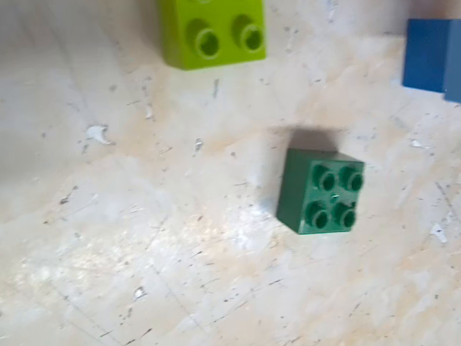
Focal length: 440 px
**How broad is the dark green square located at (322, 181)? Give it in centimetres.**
My estimate is 3 cm.

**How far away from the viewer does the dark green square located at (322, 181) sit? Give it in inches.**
Looks like 7 in.

